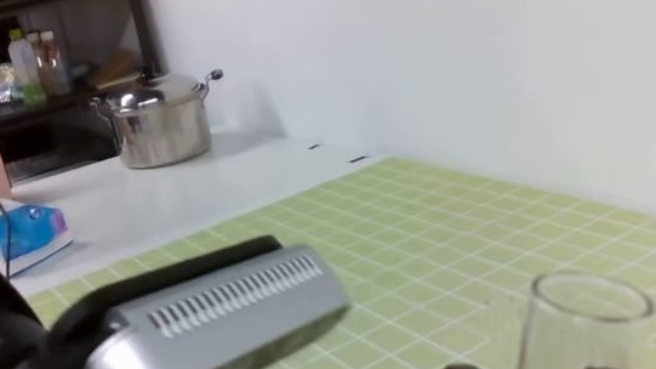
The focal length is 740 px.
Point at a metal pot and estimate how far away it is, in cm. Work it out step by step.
Location: (159, 120)
Endpoints: (155, 79), (172, 163)
Apparent size = sqrt((172 - 155)^2 + (163 - 79)^2) = 86 px
True size ≈ 17.1 cm
Distance from the camera = focal length * true size / apparent size = 740 * 17.1 / 86 = 147.1 cm
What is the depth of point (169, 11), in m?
1.804
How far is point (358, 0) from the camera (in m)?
1.181
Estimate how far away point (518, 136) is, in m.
0.993
